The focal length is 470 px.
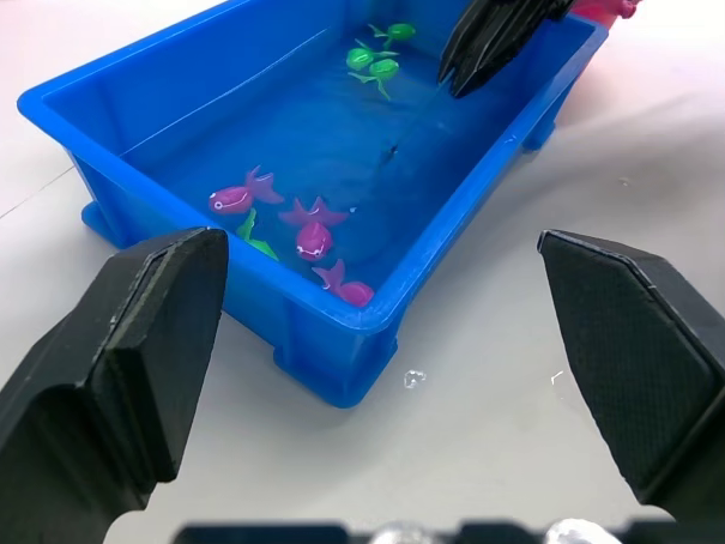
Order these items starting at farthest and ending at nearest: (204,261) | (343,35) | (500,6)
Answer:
(343,35) → (500,6) → (204,261)

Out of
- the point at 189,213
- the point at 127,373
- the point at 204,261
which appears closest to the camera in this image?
the point at 127,373

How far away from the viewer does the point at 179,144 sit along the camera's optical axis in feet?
0.852

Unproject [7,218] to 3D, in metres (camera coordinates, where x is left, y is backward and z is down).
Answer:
(0.196, -0.254, -0.029)

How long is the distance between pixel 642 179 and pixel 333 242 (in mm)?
240

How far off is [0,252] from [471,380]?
25.1 cm

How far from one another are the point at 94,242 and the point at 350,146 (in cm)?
15.7

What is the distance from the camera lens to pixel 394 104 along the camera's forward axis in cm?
32.5

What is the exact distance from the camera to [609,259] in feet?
0.247

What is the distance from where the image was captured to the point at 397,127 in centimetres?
31.1

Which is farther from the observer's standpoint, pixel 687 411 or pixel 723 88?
pixel 723 88

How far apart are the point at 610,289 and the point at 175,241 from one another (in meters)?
0.071

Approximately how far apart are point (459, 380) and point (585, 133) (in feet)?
0.792

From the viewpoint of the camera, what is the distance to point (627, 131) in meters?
0.370

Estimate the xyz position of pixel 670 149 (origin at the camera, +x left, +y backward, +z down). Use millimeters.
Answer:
(-240, -361, -96)

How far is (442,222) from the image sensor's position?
7.21 inches

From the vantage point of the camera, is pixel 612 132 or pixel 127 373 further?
pixel 612 132

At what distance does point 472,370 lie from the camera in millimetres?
231

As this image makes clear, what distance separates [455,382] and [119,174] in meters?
0.171

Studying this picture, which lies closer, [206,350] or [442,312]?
[206,350]

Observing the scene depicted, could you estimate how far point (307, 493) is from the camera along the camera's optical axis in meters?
0.190

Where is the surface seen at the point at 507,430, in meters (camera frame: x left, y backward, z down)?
(-0.066, -0.214, 0.072)

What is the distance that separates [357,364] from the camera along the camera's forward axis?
193mm
